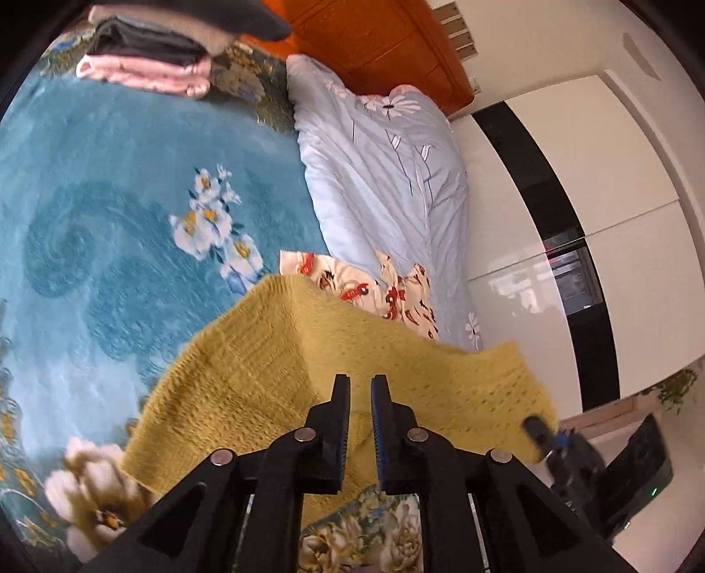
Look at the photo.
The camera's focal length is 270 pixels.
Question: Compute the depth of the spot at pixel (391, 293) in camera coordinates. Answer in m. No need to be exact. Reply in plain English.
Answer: Looking through the camera, the spot at pixel (391, 293) is about 0.55 meters away.

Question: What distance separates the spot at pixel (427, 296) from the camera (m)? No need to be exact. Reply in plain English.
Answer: In this image, the depth of the spot at pixel (427, 296) is roughly 0.72 meters.

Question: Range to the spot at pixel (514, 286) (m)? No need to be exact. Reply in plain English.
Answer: The depth of the spot at pixel (514, 286) is 1.42 meters.

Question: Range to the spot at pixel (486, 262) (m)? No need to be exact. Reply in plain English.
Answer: The distance from the camera to the spot at pixel (486, 262) is 1.49 meters.

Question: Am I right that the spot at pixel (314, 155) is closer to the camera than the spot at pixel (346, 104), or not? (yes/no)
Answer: yes

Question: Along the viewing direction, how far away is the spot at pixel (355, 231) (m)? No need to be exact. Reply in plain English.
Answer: From the look of it, the spot at pixel (355, 231) is 0.55 meters from the camera.

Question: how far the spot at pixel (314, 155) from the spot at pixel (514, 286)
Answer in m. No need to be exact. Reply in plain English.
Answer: The distance from the spot at pixel (314, 155) to the spot at pixel (514, 286) is 1.38 meters.

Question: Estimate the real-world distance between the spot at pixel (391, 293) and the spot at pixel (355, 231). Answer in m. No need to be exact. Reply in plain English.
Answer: In the real scene, the spot at pixel (391, 293) and the spot at pixel (355, 231) are separated by 0.15 meters, point to point.

